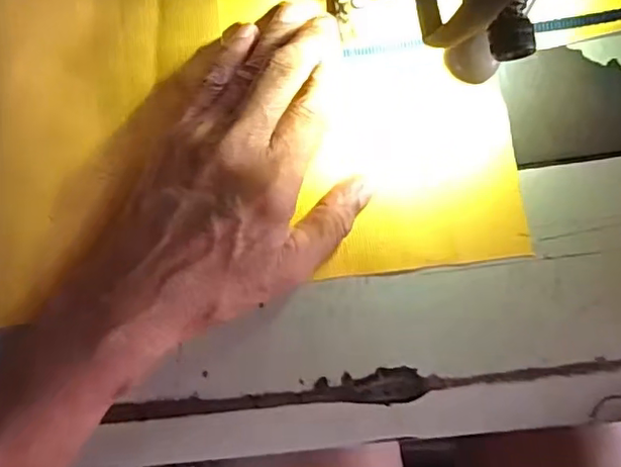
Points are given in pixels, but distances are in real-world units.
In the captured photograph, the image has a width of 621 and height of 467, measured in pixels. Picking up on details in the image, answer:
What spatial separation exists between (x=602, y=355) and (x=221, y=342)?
17.5 centimetres

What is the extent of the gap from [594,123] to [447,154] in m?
0.074

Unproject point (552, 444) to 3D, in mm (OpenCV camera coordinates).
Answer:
(169, 143, 460)

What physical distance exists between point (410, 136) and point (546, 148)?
0.215 feet

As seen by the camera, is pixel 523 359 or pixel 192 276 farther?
pixel 523 359

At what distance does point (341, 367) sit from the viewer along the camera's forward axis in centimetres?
28.9

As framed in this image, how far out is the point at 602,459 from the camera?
45.2cm

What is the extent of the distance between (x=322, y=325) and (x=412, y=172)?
8.6 cm

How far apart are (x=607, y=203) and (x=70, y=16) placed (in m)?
0.282

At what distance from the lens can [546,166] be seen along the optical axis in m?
0.289

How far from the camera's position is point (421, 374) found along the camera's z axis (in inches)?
11.41

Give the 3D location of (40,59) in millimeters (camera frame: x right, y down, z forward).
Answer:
(-137, -88, 272)

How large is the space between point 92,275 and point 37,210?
52 mm

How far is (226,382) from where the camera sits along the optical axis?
0.290m

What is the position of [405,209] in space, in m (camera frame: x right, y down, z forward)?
(0.045, -0.014, 0.289)

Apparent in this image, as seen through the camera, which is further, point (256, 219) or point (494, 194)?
point (494, 194)

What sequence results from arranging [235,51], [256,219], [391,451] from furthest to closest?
[391,451], [235,51], [256,219]

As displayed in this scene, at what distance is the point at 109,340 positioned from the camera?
0.780 ft

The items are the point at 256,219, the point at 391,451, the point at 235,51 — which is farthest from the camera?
the point at 391,451

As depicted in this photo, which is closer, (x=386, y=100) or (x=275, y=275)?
(x=275, y=275)

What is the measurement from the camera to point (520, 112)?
0.287 m

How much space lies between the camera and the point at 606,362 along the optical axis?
289 mm

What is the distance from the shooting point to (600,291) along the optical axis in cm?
28.7
